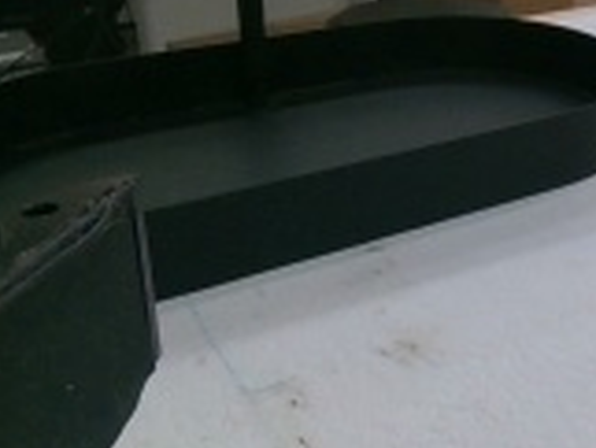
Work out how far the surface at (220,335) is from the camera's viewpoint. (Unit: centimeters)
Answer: 23.4
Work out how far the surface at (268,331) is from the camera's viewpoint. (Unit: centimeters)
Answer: 23.3
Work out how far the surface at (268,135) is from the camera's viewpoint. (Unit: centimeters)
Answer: 36.5
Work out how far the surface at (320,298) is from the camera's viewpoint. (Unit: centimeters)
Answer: 24.4
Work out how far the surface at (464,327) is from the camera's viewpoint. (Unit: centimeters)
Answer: 22.4
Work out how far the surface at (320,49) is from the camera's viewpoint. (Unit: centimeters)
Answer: 40.3
